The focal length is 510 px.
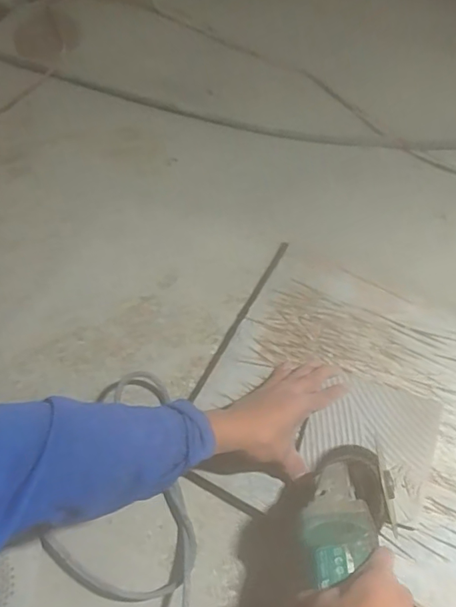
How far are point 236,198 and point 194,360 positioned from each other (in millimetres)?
252

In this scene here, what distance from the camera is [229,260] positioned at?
0.720 m

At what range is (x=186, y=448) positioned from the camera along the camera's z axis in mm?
440

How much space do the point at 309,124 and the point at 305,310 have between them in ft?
0.999

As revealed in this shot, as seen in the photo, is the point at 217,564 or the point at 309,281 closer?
the point at 217,564

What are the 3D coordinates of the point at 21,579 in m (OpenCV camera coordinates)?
(-0.222, 0.298, 0.535)

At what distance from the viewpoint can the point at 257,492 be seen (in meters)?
0.557

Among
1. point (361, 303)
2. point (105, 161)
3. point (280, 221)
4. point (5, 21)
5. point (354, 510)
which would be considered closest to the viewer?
point (354, 510)

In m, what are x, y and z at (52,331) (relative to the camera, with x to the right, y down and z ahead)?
(-0.228, 0.041, 0.699)

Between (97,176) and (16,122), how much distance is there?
0.158 meters

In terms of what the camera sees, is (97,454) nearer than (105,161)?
Yes

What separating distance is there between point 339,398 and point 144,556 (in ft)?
0.945

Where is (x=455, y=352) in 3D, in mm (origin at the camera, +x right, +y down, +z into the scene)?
(281, 61, 610)

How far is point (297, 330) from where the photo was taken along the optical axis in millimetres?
644

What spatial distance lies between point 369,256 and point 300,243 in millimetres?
94

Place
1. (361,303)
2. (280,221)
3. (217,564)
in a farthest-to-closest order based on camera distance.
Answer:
(280,221) > (361,303) > (217,564)

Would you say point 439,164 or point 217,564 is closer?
point 217,564

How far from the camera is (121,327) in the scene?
692mm

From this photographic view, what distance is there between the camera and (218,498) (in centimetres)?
58.0

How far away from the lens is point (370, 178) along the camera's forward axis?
734 millimetres

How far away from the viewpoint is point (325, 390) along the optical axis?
0.575 meters

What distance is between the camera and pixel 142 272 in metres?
0.729

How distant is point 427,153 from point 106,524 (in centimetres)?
65.7
